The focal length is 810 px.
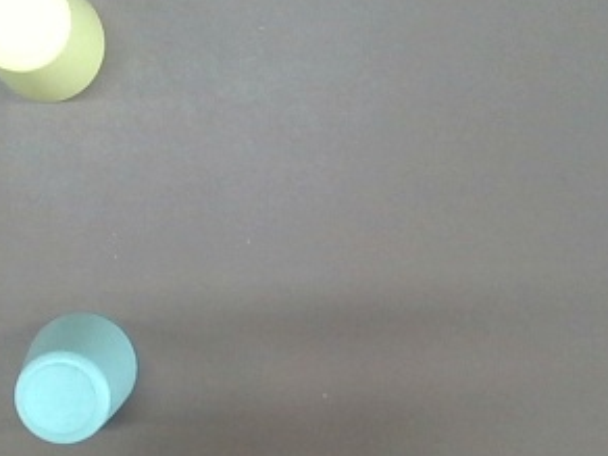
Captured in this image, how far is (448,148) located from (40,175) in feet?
0.89

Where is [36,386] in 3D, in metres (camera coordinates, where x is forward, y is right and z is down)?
(0.448, -0.155, 0.091)

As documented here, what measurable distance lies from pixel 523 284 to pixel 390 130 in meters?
0.14

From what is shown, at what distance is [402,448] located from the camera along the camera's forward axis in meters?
0.56

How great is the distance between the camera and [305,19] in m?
0.54

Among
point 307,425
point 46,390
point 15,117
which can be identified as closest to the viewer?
point 46,390

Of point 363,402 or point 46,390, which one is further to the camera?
point 363,402

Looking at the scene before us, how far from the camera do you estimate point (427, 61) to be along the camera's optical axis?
1.799 feet

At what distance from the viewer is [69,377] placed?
0.45 metres

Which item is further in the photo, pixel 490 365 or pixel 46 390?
pixel 490 365

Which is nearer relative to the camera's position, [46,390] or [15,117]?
[46,390]

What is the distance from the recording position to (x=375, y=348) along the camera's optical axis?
0.56 metres

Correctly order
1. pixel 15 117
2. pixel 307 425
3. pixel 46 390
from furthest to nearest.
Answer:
pixel 307 425 > pixel 15 117 > pixel 46 390

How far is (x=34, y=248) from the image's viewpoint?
52.6 cm

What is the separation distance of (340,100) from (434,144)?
6.9cm

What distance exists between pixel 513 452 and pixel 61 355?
322 millimetres

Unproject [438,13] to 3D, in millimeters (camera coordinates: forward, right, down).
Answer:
(547, 85, -138)

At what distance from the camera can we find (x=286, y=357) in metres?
0.55

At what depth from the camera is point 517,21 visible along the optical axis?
0.55 m

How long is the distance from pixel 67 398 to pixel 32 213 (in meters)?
0.14

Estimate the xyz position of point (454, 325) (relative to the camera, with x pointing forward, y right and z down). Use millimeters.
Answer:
(562, 102, 68)

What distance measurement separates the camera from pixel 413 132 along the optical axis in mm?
550

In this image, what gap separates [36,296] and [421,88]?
0.29 m
